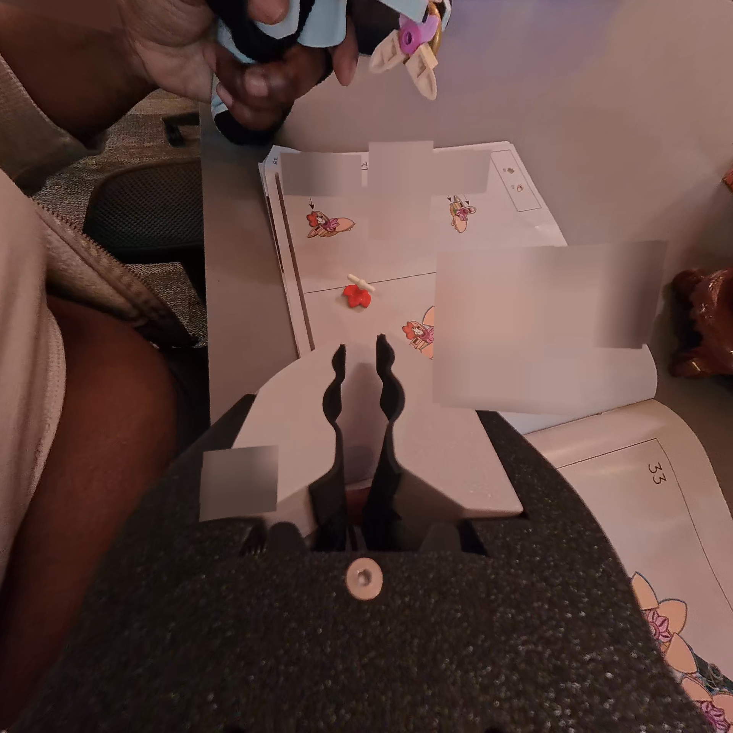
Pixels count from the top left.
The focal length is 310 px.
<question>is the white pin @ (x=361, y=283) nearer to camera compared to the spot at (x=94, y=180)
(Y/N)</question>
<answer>Y.</answer>
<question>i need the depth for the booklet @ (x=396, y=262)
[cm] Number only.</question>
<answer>17.9</answer>
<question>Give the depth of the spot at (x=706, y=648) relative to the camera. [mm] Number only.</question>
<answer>125</answer>
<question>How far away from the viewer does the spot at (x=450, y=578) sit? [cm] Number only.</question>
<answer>4.9</answer>
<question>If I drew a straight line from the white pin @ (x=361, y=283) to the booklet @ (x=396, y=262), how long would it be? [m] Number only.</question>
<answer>0.034</answer>
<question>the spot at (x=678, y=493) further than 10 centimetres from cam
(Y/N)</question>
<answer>Y.</answer>
